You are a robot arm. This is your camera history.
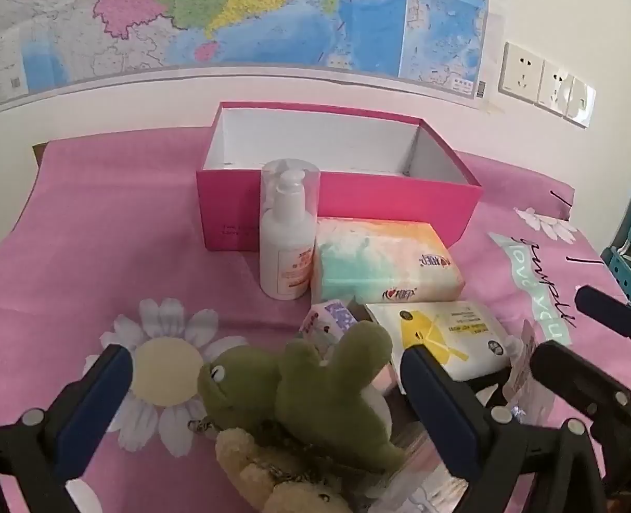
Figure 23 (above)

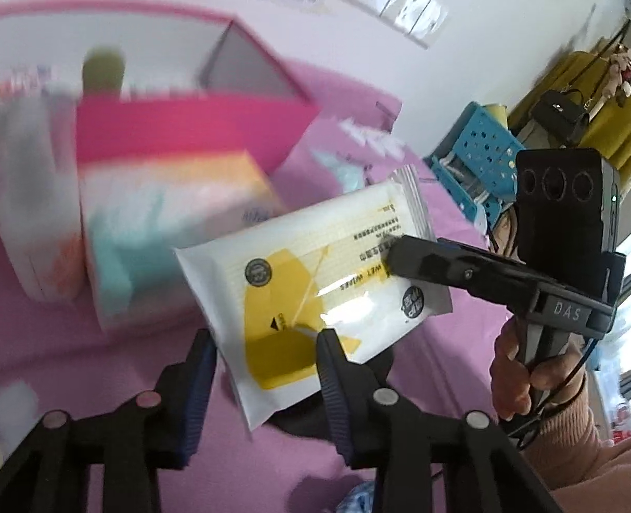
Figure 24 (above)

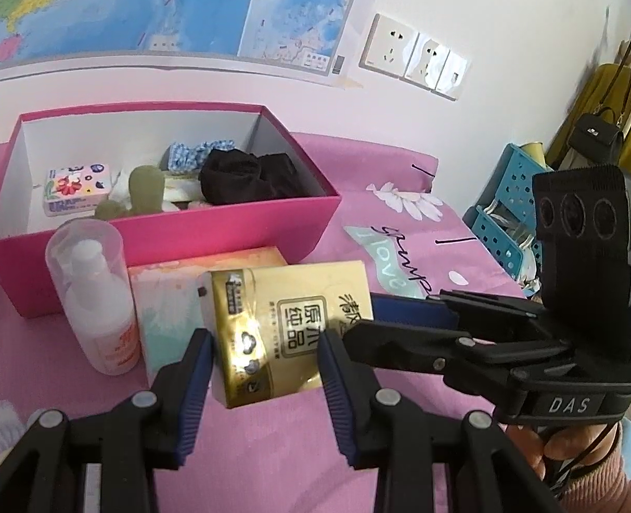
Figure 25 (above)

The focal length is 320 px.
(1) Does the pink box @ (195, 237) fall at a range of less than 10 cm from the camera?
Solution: no
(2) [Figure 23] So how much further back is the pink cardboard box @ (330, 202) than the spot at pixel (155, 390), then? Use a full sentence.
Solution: The distance from the camera to the pink cardboard box @ (330, 202) exceeds that to the spot at pixel (155, 390) by 9.0 cm.
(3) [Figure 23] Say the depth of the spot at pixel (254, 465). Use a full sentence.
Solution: The spot at pixel (254, 465) sits 12.9 cm from the camera.
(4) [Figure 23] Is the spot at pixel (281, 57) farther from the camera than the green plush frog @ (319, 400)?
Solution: yes
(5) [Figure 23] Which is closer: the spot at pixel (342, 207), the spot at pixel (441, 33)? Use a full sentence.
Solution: Between the spot at pixel (342, 207) and the spot at pixel (441, 33), the one more in the foreground is the spot at pixel (342, 207).
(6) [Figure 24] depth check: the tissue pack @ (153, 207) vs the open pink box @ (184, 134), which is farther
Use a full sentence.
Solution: From the camera's viewpoint, the farther of the tissue pack @ (153, 207) and the open pink box @ (184, 134) is the open pink box.
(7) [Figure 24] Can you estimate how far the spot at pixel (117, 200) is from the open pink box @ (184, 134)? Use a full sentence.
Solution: The distance of the open pink box @ (184, 134) from the spot at pixel (117, 200) is about 6.4 cm.
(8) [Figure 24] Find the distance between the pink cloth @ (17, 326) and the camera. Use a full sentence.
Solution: The photo places the pink cloth @ (17, 326) at a depth of 11.4 cm.
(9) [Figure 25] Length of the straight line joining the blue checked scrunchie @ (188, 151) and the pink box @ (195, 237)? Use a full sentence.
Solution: A string stretched from the blue checked scrunchie @ (188, 151) to the pink box @ (195, 237) would measure 16.6 cm.
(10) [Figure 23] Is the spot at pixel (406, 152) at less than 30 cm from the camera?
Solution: no
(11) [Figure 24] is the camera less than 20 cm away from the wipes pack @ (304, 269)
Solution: yes
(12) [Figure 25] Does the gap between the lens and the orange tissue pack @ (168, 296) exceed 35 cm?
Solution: no
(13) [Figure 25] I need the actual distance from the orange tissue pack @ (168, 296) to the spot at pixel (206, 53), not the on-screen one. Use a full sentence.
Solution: The direct distance between the orange tissue pack @ (168, 296) and the spot at pixel (206, 53) works out to 28.0 cm.
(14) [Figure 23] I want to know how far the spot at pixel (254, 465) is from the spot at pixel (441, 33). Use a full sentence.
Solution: Going straight from the spot at pixel (254, 465) to the spot at pixel (441, 33) covers 51.8 cm.
